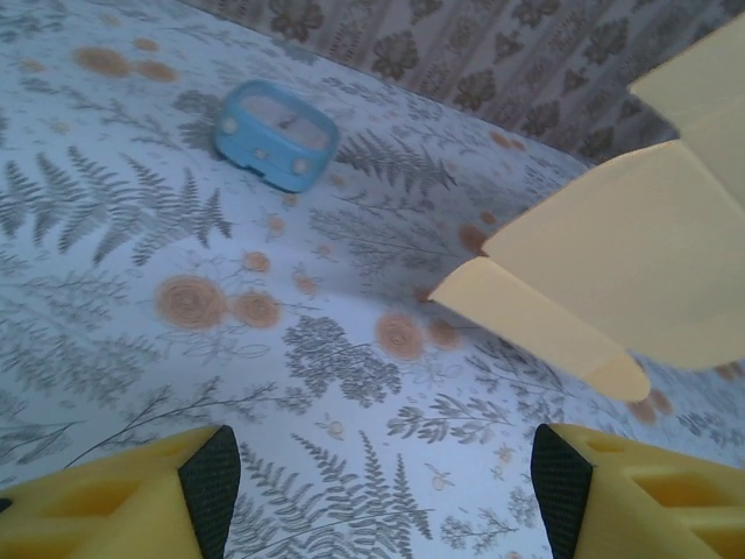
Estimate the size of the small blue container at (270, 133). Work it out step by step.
Actual size ~ 8.6 cm
Opposite edges: (223, 105), (326, 165)
Size in the image = sqrt((326 - 223)**2 + (165 - 105)**2) = 119 px
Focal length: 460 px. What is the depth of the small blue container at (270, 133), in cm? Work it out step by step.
Distance from the camera = focal length * actual size / size in the image = 460 * 8.6 / 119 = 33.2 cm
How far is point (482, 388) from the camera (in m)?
0.35
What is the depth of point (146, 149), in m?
0.33
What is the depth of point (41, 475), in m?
0.19
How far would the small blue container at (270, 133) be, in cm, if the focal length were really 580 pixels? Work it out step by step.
Distance from the camera = focal length * actual size / size in the image = 580 * 8.6 / 119 = 41.9 cm
